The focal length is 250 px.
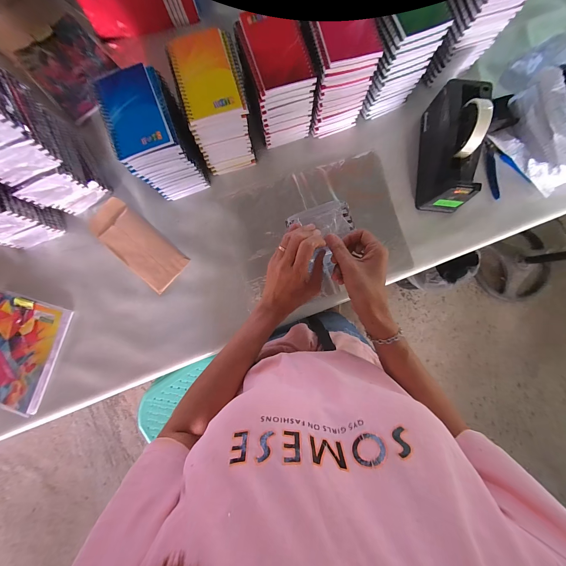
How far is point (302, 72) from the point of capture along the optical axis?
36.4cm

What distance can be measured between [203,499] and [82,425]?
140.8 centimetres

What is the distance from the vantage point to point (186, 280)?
19.45 inches

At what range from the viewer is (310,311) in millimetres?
499

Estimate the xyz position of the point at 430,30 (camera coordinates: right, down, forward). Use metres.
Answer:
(0.210, -0.359, 0.357)

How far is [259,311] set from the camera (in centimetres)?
38.1

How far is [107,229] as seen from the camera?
479 mm

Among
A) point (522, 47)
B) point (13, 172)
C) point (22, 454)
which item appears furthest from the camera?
point (22, 454)

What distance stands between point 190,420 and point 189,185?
397 millimetres

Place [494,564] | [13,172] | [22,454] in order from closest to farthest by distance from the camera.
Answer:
1. [494,564]
2. [13,172]
3. [22,454]

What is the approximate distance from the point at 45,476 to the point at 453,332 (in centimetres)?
202.5

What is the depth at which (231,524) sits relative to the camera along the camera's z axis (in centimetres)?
16.4

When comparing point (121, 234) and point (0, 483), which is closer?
point (121, 234)

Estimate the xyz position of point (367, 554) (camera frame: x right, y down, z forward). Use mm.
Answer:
(49, 156, 145)

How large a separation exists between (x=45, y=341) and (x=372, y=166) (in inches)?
27.92

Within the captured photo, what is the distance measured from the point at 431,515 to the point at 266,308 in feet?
0.89

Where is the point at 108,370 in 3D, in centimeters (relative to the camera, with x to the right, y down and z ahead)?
(-33.5, 16.8, 48.3)

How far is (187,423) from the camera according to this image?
0.33m

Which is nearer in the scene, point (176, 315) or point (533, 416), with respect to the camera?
point (176, 315)

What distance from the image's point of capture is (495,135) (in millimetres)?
493

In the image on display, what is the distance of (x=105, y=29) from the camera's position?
0.48 m

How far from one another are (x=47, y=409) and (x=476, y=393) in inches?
62.16
